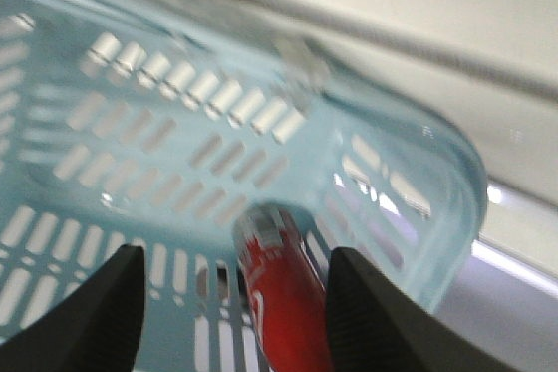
Give the lateral move that would center the gripper on the basket.
[A] left: 9.7 cm
[B] right: 9.7 cm
Answer: [A] left: 9.7 cm
I need the approach-axis distance from the fingertips to the basket.
[A] 15.8 cm
[B] 22.6 cm
Answer: [B] 22.6 cm
